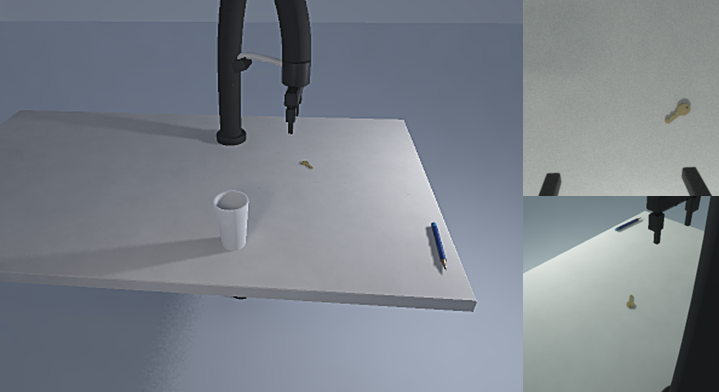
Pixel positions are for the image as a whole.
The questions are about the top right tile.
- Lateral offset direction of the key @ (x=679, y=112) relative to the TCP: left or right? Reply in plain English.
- Pretty sure it's right.
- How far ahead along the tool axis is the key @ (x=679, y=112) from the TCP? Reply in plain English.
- The key @ (x=679, y=112) is 156 millimeters ahead.
